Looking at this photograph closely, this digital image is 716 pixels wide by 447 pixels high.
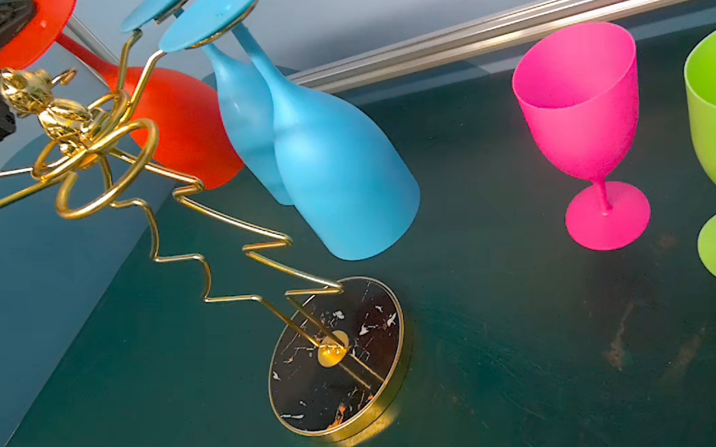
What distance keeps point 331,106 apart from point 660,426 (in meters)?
0.301

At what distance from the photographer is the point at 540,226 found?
1.431 ft

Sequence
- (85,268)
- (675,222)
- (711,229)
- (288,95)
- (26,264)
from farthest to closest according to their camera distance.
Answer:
(85,268), (26,264), (675,222), (711,229), (288,95)

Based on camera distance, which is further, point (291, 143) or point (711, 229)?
point (711, 229)

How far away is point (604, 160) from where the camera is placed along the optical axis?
0.315 meters

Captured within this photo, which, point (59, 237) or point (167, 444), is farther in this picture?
point (59, 237)

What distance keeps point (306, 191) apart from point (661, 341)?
281 millimetres

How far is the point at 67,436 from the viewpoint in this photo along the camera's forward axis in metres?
0.652

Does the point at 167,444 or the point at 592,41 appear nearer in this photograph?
the point at 592,41

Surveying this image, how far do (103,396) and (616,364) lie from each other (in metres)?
0.632

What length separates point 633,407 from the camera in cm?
30.3

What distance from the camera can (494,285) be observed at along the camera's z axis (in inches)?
16.80

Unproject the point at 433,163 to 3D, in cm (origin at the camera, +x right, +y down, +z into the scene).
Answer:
(10.0, -7.2, 57.8)

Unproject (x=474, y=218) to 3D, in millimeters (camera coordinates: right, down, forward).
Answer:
(130, -6, 489)

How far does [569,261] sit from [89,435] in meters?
0.606

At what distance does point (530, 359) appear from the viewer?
367 millimetres

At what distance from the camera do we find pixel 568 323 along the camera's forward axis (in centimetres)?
36.5

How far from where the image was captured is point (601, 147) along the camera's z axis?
0.303 metres

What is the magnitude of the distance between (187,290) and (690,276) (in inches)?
24.68

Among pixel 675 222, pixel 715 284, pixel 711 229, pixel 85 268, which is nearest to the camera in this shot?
pixel 715 284

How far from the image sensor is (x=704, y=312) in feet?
1.017

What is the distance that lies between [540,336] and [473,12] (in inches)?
16.09

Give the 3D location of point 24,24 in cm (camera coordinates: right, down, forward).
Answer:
(-22.6, -12.9, 36.3)
